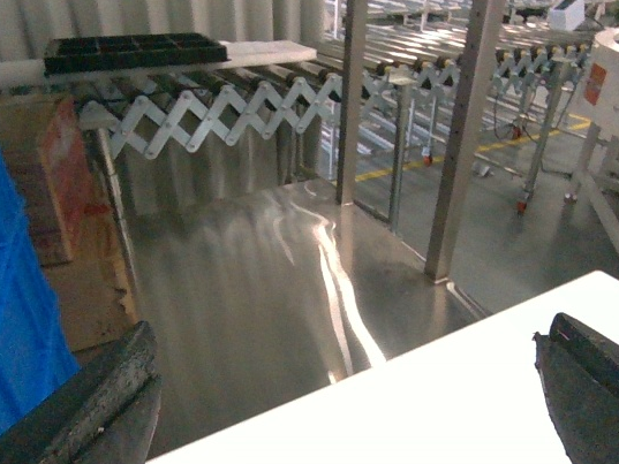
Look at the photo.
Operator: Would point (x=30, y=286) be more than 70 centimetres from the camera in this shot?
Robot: No.
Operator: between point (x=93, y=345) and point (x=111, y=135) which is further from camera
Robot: Point (x=111, y=135).
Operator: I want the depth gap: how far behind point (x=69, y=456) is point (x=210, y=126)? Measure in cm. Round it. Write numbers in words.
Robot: One hundred fourteen centimetres.
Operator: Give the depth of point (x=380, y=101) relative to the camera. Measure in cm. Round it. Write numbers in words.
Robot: One hundred fifty-seven centimetres.
